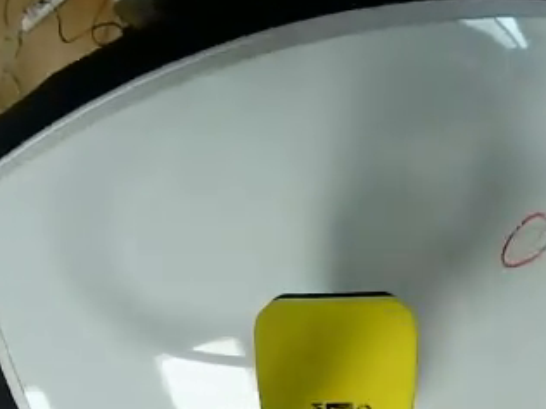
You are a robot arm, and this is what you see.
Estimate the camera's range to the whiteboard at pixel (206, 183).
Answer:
roughly 0.198 meters
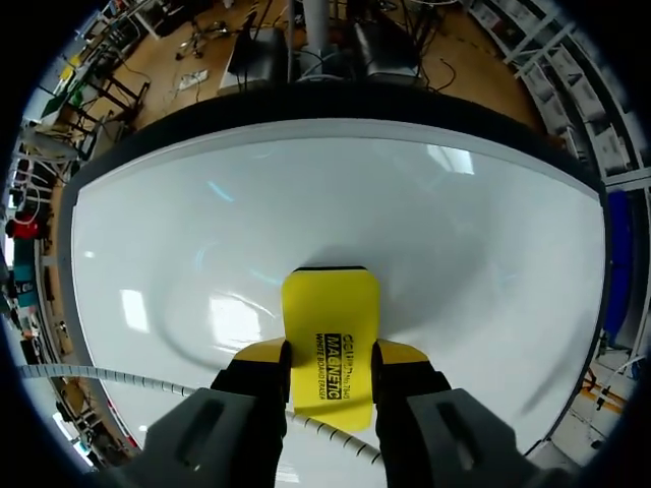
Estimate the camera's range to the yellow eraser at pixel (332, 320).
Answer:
roughly 0.096 meters
